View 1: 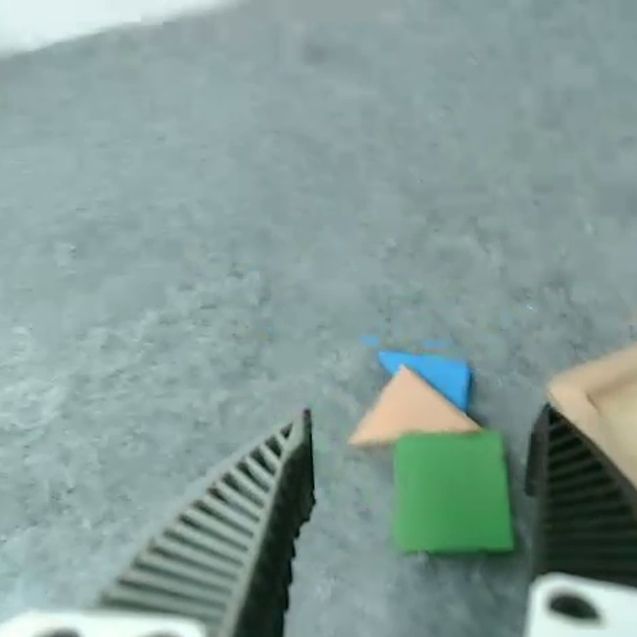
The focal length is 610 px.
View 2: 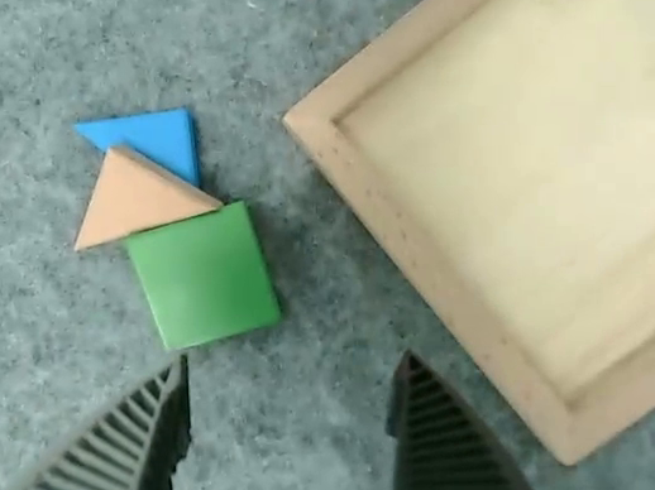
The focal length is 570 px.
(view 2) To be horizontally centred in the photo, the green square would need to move right.
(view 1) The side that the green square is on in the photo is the right.
